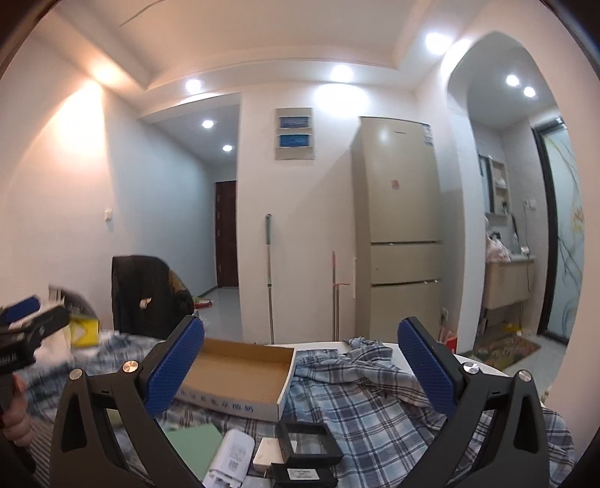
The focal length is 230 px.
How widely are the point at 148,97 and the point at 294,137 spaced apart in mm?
1600

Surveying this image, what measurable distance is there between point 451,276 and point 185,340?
6.161 ft

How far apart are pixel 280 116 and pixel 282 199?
0.76 meters

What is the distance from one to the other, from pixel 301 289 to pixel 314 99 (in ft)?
5.41

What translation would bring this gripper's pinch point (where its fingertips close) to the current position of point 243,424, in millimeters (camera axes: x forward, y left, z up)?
(123, 80, -209)

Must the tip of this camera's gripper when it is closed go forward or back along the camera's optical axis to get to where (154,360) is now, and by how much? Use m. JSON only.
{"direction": "back", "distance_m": 0.061}

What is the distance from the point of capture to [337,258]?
1.78m

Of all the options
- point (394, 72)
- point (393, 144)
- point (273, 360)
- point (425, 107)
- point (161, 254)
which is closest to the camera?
point (273, 360)

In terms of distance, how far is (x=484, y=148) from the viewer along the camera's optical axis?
1728 millimetres

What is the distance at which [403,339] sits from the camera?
0.10 m

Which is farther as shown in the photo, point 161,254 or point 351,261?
point 161,254

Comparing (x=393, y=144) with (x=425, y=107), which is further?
(x=425, y=107)

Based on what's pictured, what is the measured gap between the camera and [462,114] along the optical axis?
1.27 metres

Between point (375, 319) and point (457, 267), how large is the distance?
2.565 ft

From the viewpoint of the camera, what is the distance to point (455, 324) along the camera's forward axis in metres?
1.41

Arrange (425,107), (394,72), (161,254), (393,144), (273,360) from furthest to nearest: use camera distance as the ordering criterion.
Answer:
(161,254), (425,107), (394,72), (393,144), (273,360)

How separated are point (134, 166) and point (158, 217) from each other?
0.77 m

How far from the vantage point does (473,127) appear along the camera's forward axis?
1.72 m

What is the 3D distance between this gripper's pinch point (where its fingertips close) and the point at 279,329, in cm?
178.8

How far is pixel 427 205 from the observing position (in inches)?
49.78

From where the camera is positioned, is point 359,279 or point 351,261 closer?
point 359,279

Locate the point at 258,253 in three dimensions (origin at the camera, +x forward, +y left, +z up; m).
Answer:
(1.802, 0.322, -0.019)

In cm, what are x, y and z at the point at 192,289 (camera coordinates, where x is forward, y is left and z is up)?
(339.2, 171.5, -61.7)

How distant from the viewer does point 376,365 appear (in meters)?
0.36

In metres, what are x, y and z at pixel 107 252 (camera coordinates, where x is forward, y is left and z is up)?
(1.569, 1.751, -0.012)

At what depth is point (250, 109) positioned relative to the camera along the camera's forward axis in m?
1.75

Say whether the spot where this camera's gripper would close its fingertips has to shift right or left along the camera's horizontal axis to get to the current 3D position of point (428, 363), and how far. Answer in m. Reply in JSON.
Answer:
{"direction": "right", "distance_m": 0.051}
